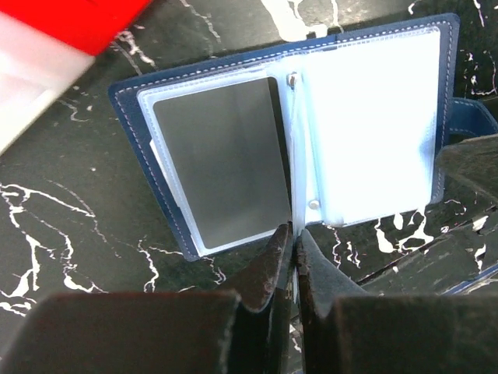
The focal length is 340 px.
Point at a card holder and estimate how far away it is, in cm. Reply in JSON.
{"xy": [356, 85], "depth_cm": 16.2}
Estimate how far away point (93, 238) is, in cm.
17.5
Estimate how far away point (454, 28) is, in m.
0.163
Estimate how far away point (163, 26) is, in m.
0.136
